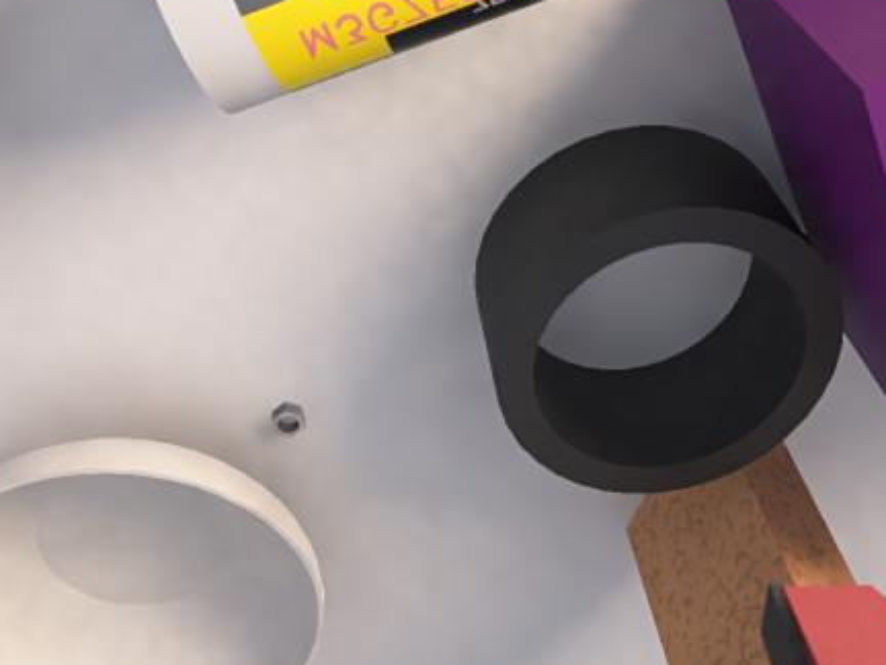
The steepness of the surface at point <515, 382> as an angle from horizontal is 0°.
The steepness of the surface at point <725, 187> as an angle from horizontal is 90°.
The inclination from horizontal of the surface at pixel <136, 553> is 0°.
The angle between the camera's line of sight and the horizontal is 55°.
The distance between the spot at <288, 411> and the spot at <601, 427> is 3.9 inches.
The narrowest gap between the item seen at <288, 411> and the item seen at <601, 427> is 2.5 inches.
